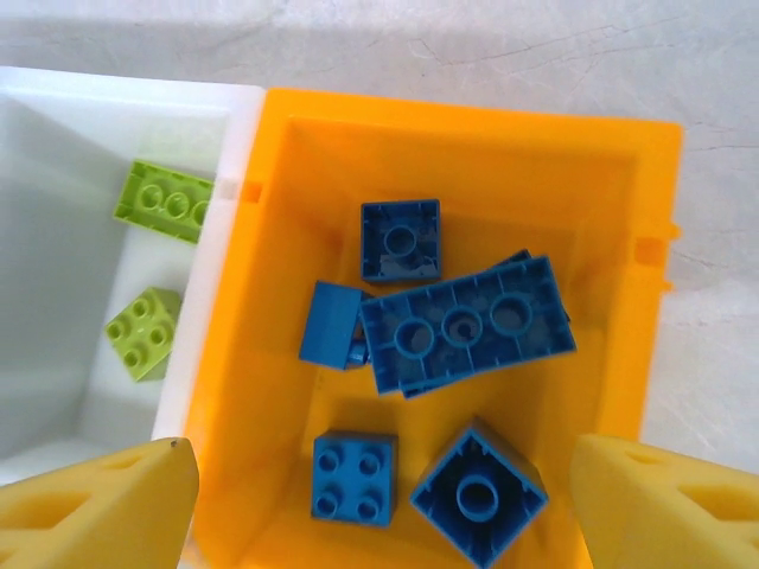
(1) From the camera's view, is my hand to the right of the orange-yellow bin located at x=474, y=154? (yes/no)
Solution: No
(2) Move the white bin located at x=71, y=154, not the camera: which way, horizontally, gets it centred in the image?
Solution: Right
